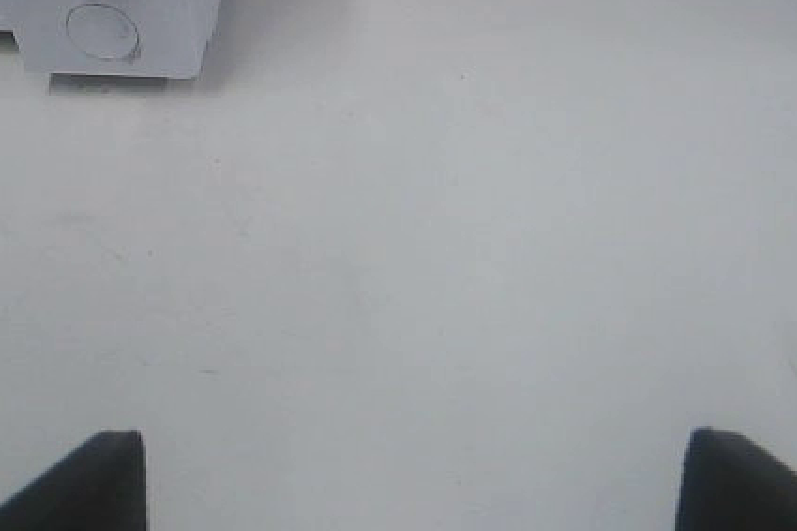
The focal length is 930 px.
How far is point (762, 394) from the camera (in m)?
0.421
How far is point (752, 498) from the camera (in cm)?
10.0
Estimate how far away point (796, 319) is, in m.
0.450
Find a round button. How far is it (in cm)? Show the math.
Position in the image: (102, 29)
Opposite edges: (68, 31), (137, 31)
Apparent size = 137 − 68 = 69 px
Physical size ≈ 3.5 cm
Distance from the camera = focal length × physical size ÷ apparent size = 930 × 3.5 ÷ 69 = 47.2 cm
